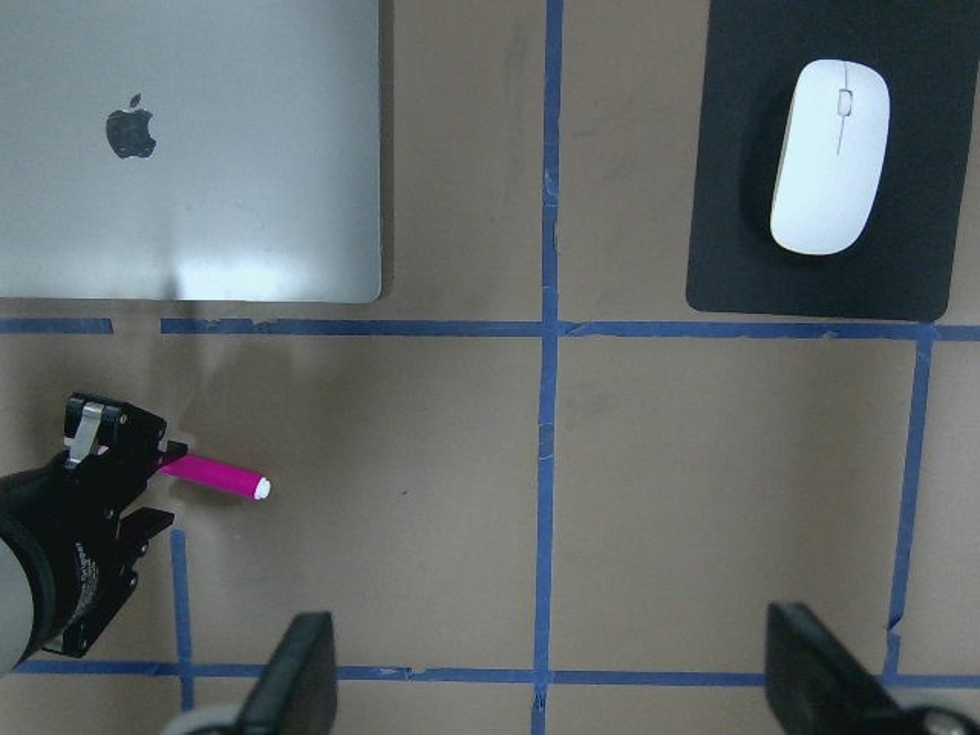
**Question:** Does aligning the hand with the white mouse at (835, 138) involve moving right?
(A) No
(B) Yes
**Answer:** (B) Yes

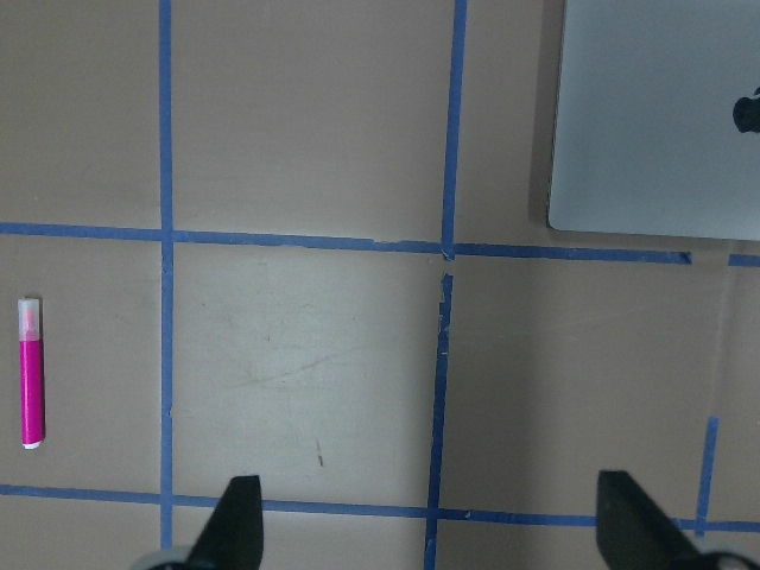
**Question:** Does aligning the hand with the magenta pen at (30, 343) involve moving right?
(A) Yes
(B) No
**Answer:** (B) No

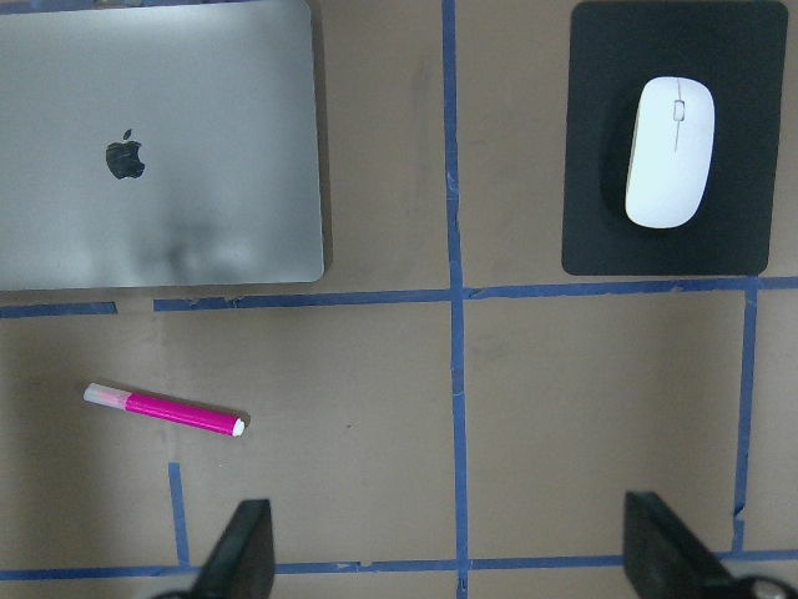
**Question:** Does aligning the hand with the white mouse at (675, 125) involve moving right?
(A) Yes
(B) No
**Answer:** (A) Yes

